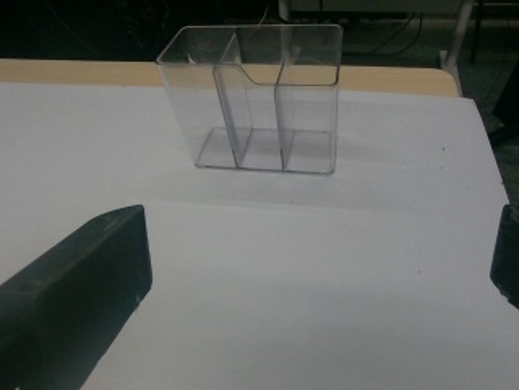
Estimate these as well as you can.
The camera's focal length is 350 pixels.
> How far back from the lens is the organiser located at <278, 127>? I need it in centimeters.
I'd estimate 26.2 centimeters.
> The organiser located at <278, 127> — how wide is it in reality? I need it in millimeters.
It measures about 124 millimeters.
